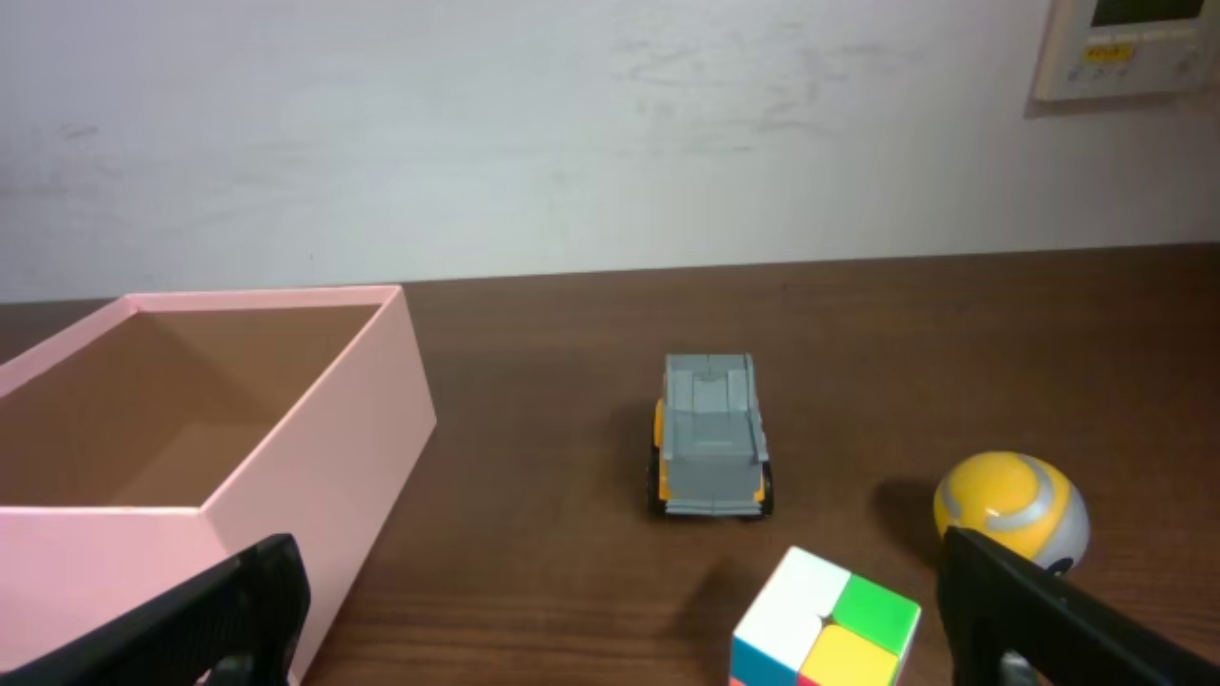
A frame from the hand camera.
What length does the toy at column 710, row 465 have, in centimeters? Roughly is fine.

Approximately 8cm.

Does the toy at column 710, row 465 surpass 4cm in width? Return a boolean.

true

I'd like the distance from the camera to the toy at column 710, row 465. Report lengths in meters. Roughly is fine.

Its depth is about 0.29m.

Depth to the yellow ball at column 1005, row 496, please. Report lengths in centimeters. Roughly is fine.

It's roughly 26cm from the lens.

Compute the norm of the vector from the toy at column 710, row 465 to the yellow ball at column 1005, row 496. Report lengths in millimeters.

I'd say 125mm.

